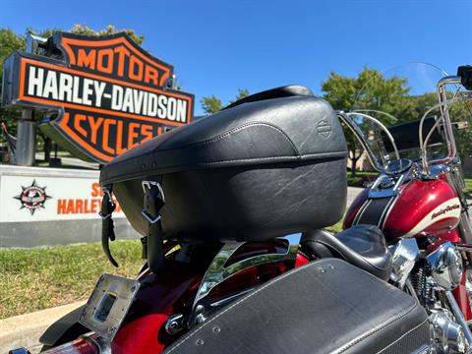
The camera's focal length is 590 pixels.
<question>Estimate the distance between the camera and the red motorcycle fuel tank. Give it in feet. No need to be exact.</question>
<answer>7ft</answer>
